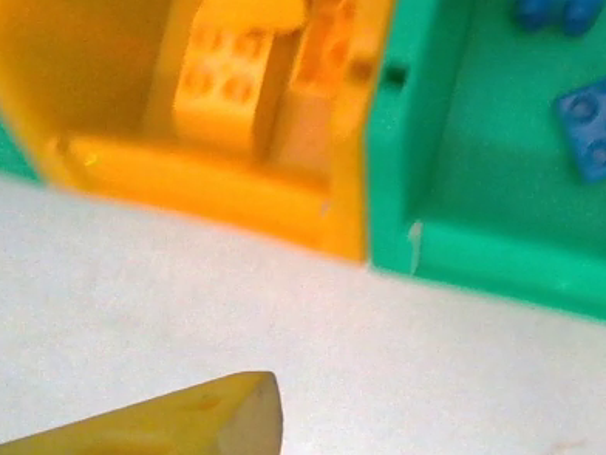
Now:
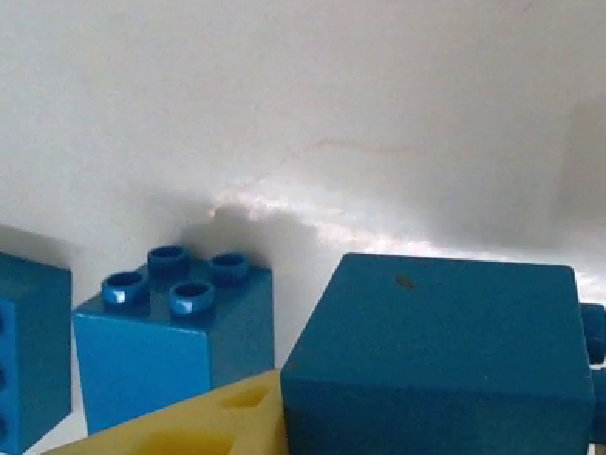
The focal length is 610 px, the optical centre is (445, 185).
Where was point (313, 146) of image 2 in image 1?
out of view
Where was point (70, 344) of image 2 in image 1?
out of view
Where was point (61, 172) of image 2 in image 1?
out of view
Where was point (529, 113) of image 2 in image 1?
out of view
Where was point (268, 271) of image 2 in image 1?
out of view
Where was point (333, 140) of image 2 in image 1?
out of view
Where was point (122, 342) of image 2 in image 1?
out of view
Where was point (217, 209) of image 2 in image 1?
out of view
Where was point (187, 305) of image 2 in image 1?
out of view
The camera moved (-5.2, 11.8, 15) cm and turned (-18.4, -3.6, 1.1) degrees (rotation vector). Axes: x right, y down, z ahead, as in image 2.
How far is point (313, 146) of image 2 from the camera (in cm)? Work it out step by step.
In image 1: out of view, so can't triangulate
Estimated depth ≈ 14.3 cm
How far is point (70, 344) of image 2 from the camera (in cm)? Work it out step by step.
In image 1: out of view, so can't triangulate
Estimated depth ≈ 17.1 cm
